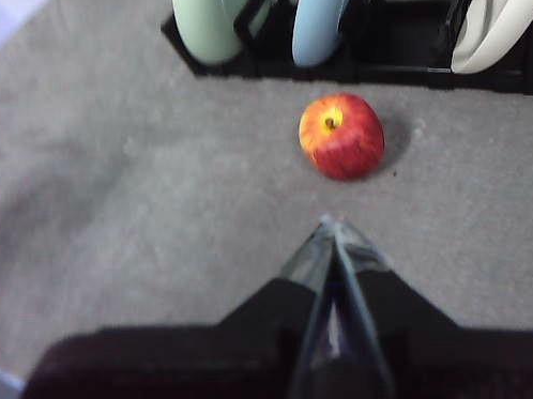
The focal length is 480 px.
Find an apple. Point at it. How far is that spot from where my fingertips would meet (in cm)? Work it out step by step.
Where the fingertips would meet: pixel (334, 233), depth ≈ 13.4 cm
Apple: pixel (343, 137), depth ≈ 38.6 cm
Ahead = object depth - fingertip depth = 38.6 - 13.4 = 25.2 cm
Right of the fingertips ≈ 0.7 cm
Down from the fingertips ≈ -2.9 cm
Distance = sqrt(ahead^2 + right^2 + down^2) = sqrt(25.2^2 + 0.7^2 + (-2.9)^2) = 25.4 cm
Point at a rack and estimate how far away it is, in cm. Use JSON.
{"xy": [412, 46], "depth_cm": 50.4}
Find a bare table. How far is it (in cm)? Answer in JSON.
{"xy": [124, 208], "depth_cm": 49.4}
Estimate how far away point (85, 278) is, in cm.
45.2
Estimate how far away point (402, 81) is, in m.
0.48
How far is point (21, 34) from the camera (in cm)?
82.4
